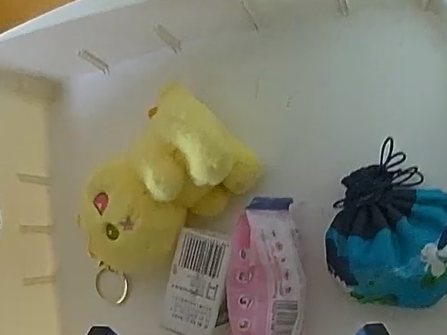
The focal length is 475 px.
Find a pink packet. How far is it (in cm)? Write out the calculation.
Position in the image: (267, 277)
Opposite edges: (226, 281), (303, 281)
Size in pixels = 303 - 226 = 77 px
Physical size ≈ 4.1 cm
Depth = focal length * physical size / size in pixels = 475 * 4.1 / 77 = 25.3 cm
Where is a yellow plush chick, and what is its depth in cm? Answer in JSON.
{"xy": [155, 185], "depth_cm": 25.4}
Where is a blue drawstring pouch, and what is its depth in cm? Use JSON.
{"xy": [399, 246], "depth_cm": 21.3}
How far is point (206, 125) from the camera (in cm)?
25.8
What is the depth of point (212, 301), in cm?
25.6
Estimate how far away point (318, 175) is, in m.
0.272
